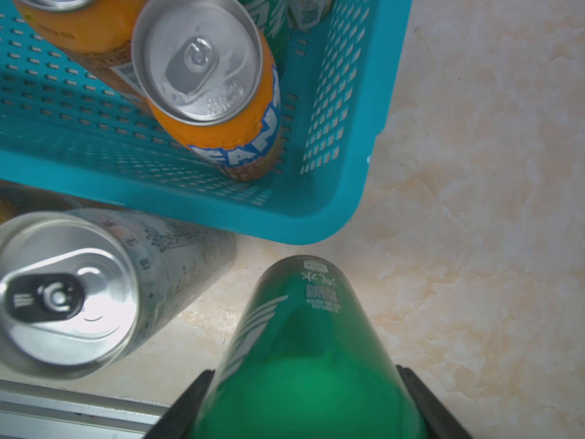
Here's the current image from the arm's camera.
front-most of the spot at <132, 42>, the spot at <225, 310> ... the spot at <132, 42>
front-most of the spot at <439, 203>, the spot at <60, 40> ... the spot at <60, 40>
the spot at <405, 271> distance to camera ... 0.230 m
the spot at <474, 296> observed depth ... 0.231 m
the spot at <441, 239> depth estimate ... 0.230 m
